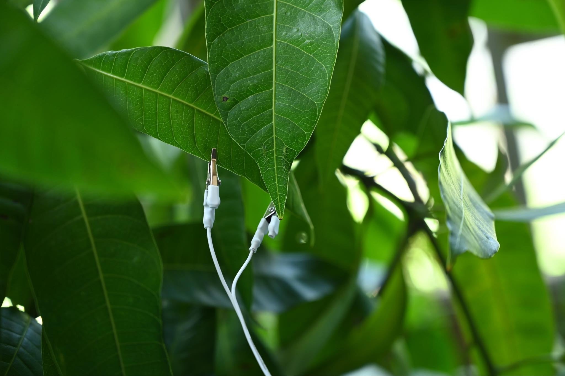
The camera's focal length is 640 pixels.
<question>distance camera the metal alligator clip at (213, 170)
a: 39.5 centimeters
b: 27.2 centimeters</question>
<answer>b: 27.2 centimeters</answer>
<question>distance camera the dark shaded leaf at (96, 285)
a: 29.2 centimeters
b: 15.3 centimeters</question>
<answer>a: 29.2 centimeters</answer>
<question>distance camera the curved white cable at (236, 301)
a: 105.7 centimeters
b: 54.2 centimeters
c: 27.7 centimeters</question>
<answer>c: 27.7 centimeters</answer>
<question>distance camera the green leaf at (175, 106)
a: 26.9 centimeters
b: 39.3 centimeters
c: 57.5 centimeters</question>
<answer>a: 26.9 centimeters</answer>
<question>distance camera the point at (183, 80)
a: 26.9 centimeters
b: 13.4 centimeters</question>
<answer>a: 26.9 centimeters</answer>
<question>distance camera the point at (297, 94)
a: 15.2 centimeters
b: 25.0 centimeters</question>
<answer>b: 25.0 centimeters</answer>
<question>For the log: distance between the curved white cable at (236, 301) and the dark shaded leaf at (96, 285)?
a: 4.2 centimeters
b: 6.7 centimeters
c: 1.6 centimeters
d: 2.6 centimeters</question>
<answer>b: 6.7 centimeters</answer>
